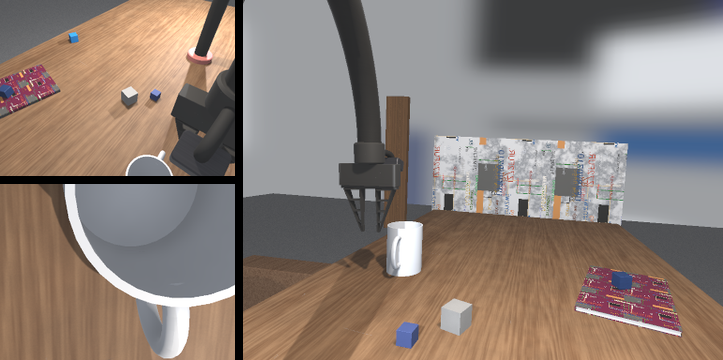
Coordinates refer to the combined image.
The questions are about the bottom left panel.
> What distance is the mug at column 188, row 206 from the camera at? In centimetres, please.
I'd estimate 22.2 cm.
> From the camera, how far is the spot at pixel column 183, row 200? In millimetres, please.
About 220 mm from the camera.
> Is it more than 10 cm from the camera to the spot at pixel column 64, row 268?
Yes
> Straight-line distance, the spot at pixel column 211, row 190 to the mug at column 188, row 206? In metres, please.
Around 0.024 m, point to point.
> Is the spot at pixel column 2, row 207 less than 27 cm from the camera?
Yes
